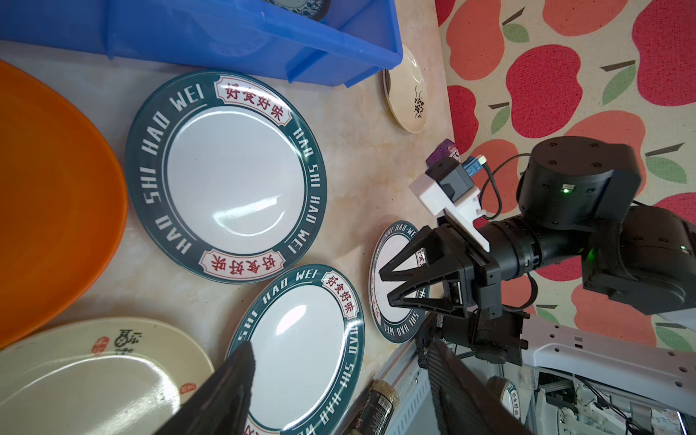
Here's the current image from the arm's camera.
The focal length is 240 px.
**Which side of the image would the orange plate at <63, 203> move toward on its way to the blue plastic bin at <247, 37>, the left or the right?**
Right.

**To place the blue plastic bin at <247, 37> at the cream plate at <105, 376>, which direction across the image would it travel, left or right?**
Left.

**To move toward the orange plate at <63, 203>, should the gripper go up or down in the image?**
Up.

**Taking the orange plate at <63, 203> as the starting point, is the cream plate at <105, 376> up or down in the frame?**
Down.

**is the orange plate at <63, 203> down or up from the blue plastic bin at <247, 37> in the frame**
Down.

